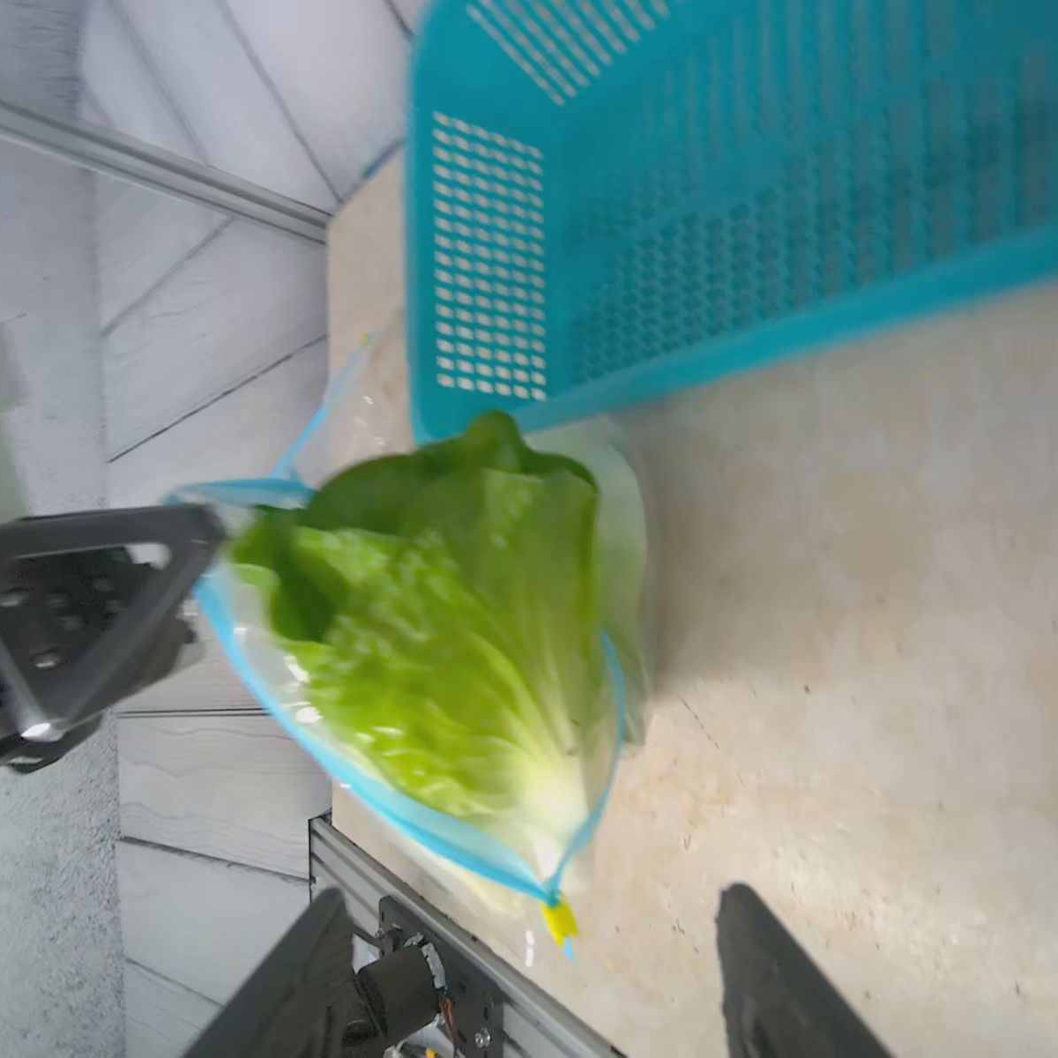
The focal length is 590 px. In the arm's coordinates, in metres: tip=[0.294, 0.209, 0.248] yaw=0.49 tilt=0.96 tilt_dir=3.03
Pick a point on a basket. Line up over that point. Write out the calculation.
Basket: at (706, 185)
Spot straight below the gripper: (966, 703)
Error right in the picture ≈ -0.115 m
Error up in the picture ≈ 0.250 m
Picture right, in the arm's axes = (cos(yaw), sin(yaw)) = (cos(0.49), sin(0.49)) = (0.882, 0.471)
Picture up, in the arm's axes = (-sin(yaw), cos(yaw)) = (-0.471, 0.882)
Move = error right * picture right + error up * picture up = -0.115 * (0.882, 0.471) + 0.250 * (-0.471, 0.882) = (-0.219, 0.166) m
Goal = tip + move = (0.294, 0.209) + (-0.219, 0.166) = (0.075, 0.375) m
Length of the move = sqrt((-0.219)^2 + 0.166^2) = 0.275 m
Already lined up (within 0.02 m)? 0.275 >= 0.02, so no
